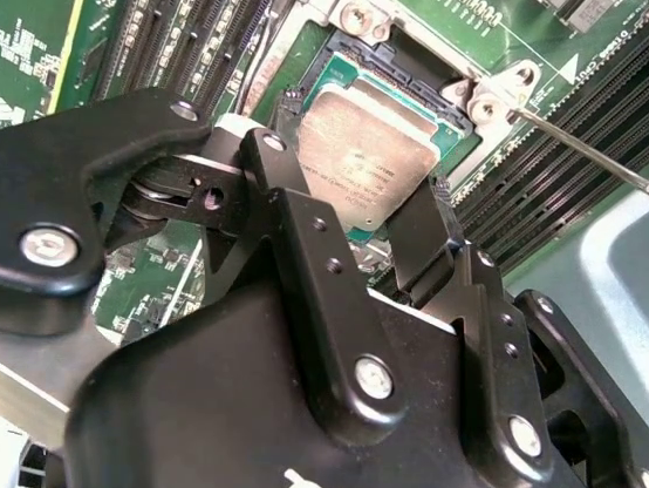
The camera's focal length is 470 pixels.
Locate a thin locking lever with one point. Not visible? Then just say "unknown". x=608, y=165
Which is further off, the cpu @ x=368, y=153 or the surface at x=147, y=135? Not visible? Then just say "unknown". the cpu @ x=368, y=153
